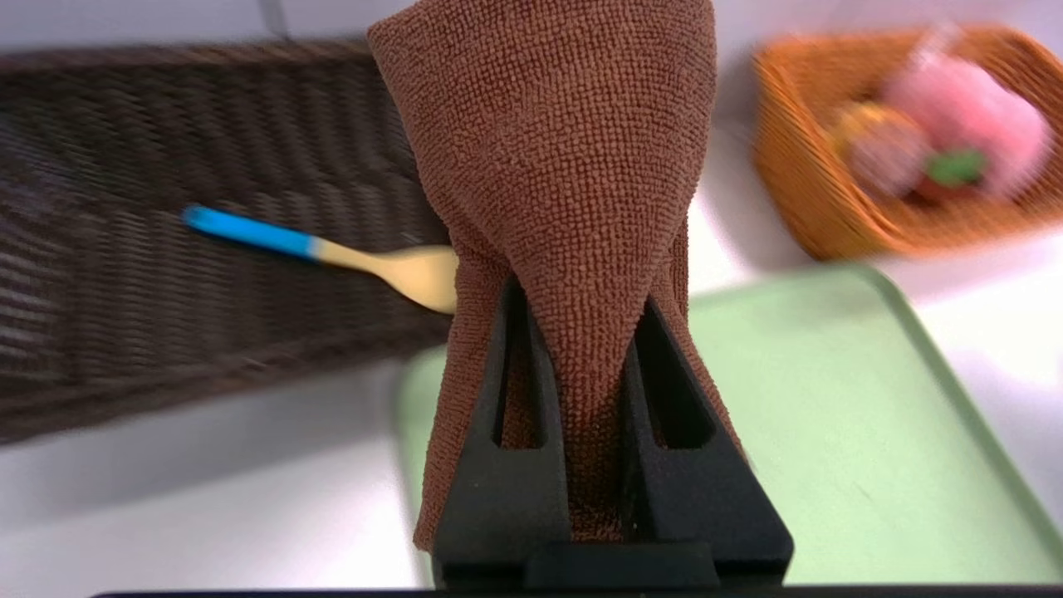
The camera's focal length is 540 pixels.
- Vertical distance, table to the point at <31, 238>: 4.1 cm.
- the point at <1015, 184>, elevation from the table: 5.8 cm.
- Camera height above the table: 32.3 cm.
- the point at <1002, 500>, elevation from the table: 0.0 cm.
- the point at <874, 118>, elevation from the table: 7.4 cm.
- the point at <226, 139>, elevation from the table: 6.3 cm.
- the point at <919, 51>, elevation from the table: 7.7 cm.
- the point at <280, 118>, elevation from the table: 7.4 cm.
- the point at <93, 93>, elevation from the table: 9.9 cm.
